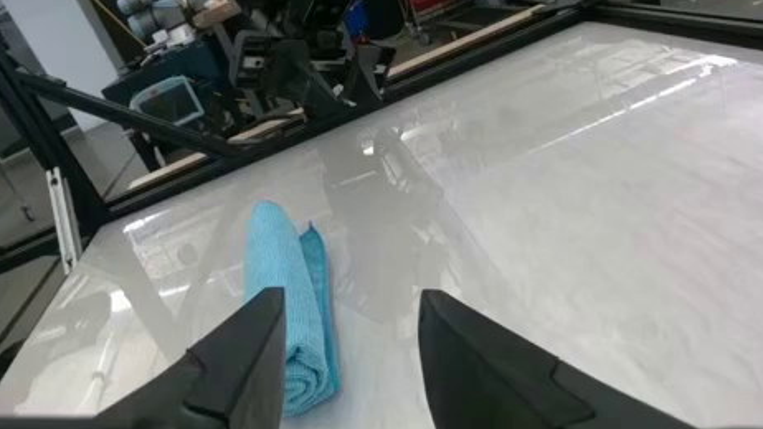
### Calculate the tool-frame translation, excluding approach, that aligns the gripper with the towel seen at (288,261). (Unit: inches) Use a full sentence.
It's 0.9in to the left and 4.0in down in the gripper's frame.

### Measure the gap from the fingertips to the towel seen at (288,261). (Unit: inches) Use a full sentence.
The straight-line distance between the gripper tips and the towel is 10.1in.

